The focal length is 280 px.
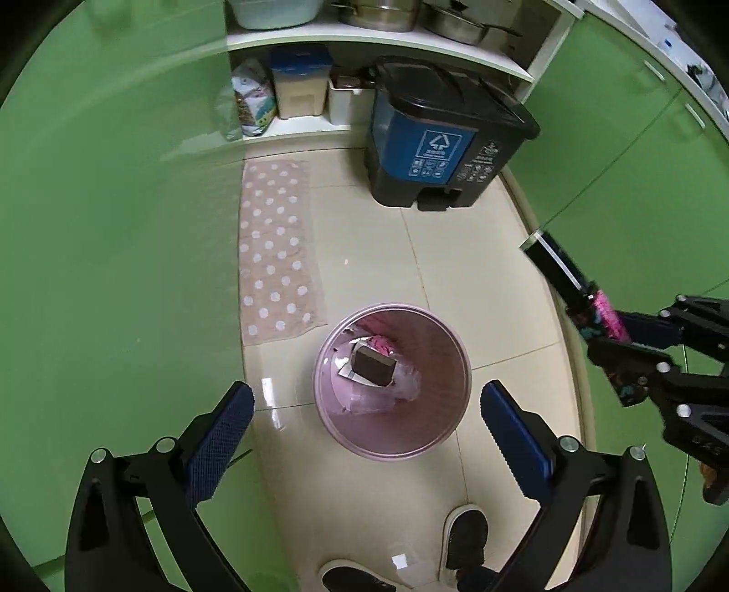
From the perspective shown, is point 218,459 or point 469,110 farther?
point 469,110

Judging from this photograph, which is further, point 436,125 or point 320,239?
point 320,239

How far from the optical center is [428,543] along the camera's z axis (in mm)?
514

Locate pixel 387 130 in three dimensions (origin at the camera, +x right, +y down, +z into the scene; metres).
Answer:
(0.048, -0.417, 0.562)

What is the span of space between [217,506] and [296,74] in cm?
97.0

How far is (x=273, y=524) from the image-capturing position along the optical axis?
43.6 centimetres

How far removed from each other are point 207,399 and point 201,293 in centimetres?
15.4

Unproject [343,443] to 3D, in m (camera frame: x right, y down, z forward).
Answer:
(-0.030, 0.168, 0.318)

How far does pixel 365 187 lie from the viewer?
0.809 metres

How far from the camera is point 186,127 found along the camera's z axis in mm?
274

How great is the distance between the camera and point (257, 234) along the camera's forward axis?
0.705 metres

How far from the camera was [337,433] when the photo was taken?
0.322 meters

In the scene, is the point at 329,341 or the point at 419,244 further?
the point at 419,244

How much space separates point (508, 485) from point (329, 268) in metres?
0.775

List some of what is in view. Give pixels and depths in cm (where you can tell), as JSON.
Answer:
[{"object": "dotted mat", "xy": [278, 246], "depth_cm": 70.3}, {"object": "pink waste bin", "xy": [449, 359], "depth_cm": 39.9}, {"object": "tube", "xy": [565, 278]}, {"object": "dark box", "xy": [374, 363], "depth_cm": 49.5}]

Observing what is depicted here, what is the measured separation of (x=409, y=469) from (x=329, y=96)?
3.485ft

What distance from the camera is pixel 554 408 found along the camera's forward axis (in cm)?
67.9

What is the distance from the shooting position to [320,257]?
0.711m
